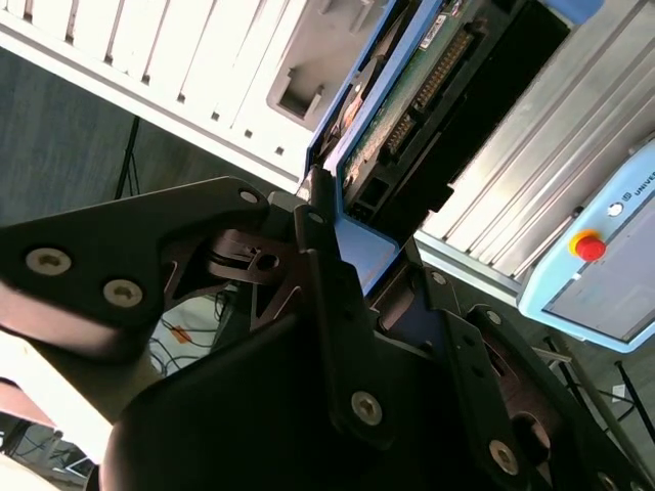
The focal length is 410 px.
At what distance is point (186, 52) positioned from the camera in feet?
1.36

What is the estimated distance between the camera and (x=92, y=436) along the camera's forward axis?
0.209ft

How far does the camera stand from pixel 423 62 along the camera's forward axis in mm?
120

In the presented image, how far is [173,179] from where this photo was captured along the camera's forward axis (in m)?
1.36

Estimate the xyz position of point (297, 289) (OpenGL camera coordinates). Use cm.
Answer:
(-0.7, -1.1, -9.5)

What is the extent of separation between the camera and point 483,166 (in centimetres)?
47.3

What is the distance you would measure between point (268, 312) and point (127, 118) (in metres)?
1.36

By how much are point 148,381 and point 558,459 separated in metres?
0.09

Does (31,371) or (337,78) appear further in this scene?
(337,78)

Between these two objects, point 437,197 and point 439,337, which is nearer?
point 439,337

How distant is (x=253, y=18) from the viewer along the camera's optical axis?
1.303ft

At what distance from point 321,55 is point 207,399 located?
1.330 ft

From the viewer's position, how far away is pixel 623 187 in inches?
17.44

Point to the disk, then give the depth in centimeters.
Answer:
(409, 114), 11.8 centimeters

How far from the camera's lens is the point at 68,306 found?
0.207 ft

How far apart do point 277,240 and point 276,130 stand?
1.205 feet

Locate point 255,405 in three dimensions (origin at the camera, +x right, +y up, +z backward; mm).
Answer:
(-11, -26, -65)

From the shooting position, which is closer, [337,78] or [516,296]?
[337,78]
